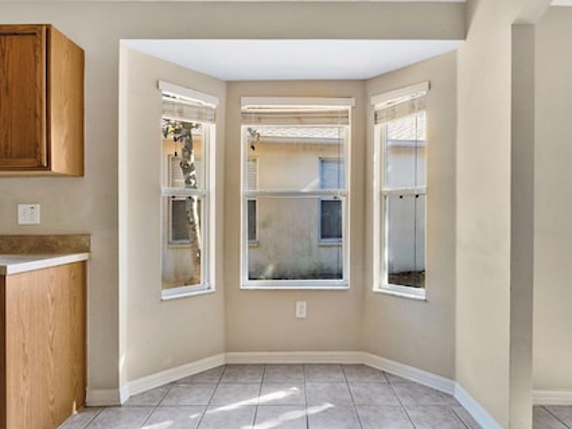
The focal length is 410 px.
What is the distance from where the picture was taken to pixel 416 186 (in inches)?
111

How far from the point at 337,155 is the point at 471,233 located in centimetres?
126

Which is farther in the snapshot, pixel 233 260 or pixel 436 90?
pixel 233 260

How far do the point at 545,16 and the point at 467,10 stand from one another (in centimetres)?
49

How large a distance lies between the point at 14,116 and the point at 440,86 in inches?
96.0

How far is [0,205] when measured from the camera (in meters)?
2.56

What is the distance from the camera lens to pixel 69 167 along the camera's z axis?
2408 mm

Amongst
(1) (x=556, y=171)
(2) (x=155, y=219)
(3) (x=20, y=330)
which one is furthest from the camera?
(2) (x=155, y=219)

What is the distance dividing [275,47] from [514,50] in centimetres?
137

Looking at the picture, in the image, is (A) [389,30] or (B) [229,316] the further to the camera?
(B) [229,316]

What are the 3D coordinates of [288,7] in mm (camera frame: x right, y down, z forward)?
(23, -1249, 2499)

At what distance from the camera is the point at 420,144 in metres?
2.82

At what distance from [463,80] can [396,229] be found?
43.4 inches

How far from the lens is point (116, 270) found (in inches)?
99.0

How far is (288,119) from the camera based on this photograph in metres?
3.18

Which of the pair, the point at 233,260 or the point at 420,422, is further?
the point at 233,260

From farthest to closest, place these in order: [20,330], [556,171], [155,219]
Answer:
1. [155,219]
2. [556,171]
3. [20,330]

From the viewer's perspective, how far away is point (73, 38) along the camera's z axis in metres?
2.55

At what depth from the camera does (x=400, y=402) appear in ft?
7.84

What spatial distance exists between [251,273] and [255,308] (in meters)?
0.27

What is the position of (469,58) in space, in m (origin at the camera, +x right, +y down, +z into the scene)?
(1.08, -0.91, 2.35)

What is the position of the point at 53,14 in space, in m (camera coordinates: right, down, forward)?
(-1.38, -1.20, 2.57)

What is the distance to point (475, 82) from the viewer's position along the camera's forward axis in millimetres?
2250
